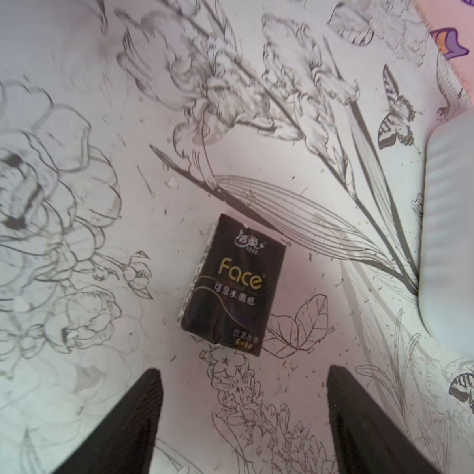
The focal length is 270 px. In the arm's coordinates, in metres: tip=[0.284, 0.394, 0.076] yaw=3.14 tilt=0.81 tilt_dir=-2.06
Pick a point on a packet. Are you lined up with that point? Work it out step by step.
Packet: pixel (232, 285)
Where the gripper would land if lowered vertically: (196, 351)
Error right in the picture ~ 0.011 m
Error up in the picture ~ 0.034 m
Picture right, in the arm's axes = (cos(yaw), sin(yaw)) = (cos(3.14), sin(3.14)) = (-1.000, 0.002)
Picture up, in the arm's axes = (-sin(yaw), cos(yaw)) = (-0.002, -1.000)
Move = error right * picture right + error up * picture up = 0.011 * (-1.000, 0.002) + 0.034 * (-0.002, -1.000) = (-0.011, -0.034) m
Target = tip + move = (0.284, 0.394) + (-0.011, -0.034) = (0.273, 0.360) m
Distance to move = sqrt((-0.011)**2 + (-0.034)**2) = 0.036 m
Lined up (within 0.02 m)? 0.036 >= 0.02, so no
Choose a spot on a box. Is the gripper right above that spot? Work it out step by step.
Box: pixel (456, 246)
Where the gripper would land if lowered vertically: (196, 351)
Error right in the picture ~ 0.206 m
Error up in the picture ~ 0.068 m
Picture right, in the arm's axes = (cos(yaw), sin(yaw)) = (cos(3.14), sin(3.14)) = (-1.000, 0.002)
Picture up, in the arm's axes = (-sin(yaw), cos(yaw)) = (-0.002, -1.000)
Move = error right * picture right + error up * picture up = 0.206 * (-1.000, 0.002) + 0.068 * (-0.002, -1.000) = (-0.206, -0.068) m
Target = tip + move = (0.284, 0.394) + (-0.206, -0.068) = (0.078, 0.326) m
Distance to move = sqrt((-0.206)**2 + (-0.068)**2) = 0.217 m
Lined up (within 0.02 m)? 0.217 >= 0.02, so no
